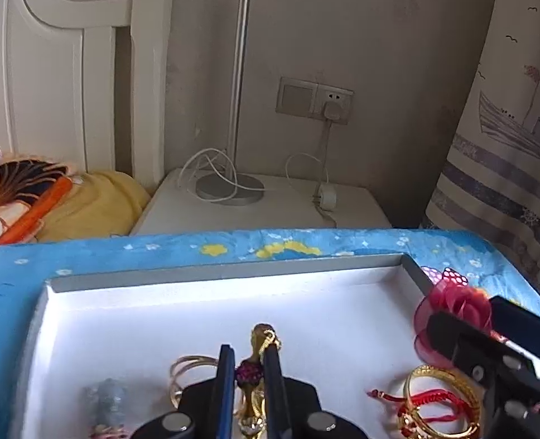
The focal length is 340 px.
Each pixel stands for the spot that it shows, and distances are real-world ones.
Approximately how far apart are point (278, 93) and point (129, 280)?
655 mm

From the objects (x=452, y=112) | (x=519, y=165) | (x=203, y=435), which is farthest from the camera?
(x=452, y=112)

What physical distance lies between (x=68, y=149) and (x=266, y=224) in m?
0.55

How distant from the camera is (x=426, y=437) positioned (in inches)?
6.16

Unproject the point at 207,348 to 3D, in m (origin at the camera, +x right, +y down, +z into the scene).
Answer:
(-0.038, 0.079, 0.200)

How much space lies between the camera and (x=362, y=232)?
1.210ft

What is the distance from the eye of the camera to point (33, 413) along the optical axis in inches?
4.97

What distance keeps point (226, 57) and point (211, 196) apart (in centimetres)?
32.6

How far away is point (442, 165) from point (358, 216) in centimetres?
34.7

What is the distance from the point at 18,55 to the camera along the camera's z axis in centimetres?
61.5

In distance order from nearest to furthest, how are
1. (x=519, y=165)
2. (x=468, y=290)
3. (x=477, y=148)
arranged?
(x=468, y=290) → (x=519, y=165) → (x=477, y=148)

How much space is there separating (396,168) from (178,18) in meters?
0.65

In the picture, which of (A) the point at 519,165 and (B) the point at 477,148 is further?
(B) the point at 477,148

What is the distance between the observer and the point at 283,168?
33.49 inches

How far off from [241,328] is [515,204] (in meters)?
0.58

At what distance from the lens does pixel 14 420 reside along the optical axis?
0.350 ft

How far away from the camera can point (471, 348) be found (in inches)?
4.09

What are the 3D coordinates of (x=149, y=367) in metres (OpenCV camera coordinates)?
(-0.071, 0.086, 0.180)

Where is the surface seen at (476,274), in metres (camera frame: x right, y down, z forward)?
(0.238, 0.054, 0.339)

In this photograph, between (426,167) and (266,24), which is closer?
(266,24)

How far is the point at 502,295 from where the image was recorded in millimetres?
313

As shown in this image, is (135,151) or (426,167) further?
(426,167)

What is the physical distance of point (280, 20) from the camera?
684 mm
